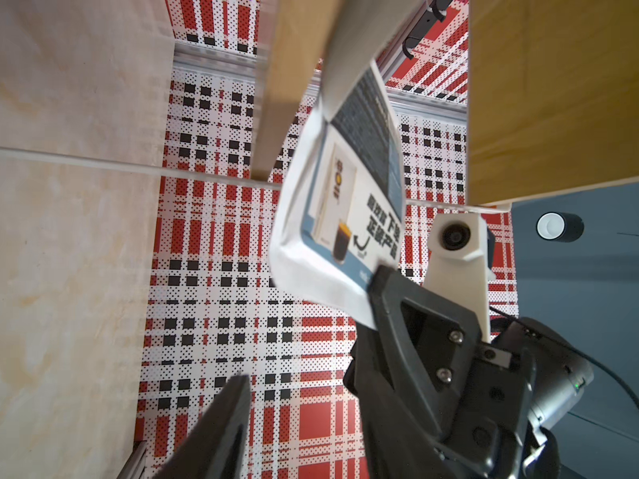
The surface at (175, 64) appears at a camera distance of 56 centimeters.
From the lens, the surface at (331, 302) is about 9 centimeters away.
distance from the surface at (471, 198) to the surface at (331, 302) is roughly 18 centimeters
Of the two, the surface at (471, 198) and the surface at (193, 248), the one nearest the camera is the surface at (471, 198).
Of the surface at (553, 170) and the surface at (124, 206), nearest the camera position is the surface at (553, 170).
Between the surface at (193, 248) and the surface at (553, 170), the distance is 55 centimeters.
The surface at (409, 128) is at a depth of 74 centimeters.
